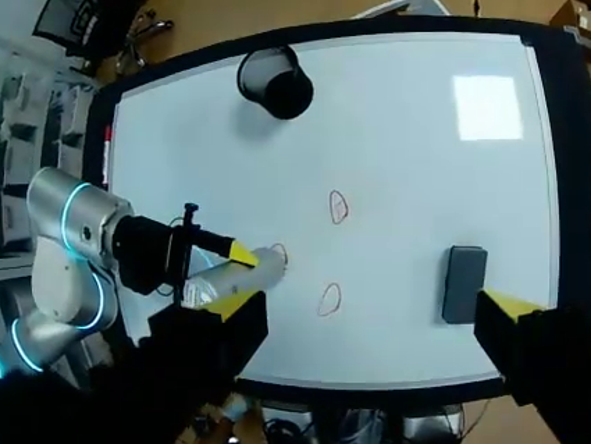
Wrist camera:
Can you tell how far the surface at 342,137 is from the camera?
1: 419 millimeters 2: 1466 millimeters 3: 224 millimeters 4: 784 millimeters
1: 419 millimeters
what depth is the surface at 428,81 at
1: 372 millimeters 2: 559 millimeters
1: 372 millimeters
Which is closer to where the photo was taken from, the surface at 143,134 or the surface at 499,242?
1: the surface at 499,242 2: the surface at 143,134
1: the surface at 499,242
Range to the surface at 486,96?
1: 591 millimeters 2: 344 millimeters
2: 344 millimeters
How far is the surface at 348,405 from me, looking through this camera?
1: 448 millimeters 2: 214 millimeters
1: 448 millimeters
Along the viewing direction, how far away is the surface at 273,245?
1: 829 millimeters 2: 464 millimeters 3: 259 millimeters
2: 464 millimeters
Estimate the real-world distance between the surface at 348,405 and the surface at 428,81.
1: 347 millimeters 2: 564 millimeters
2: 564 millimeters
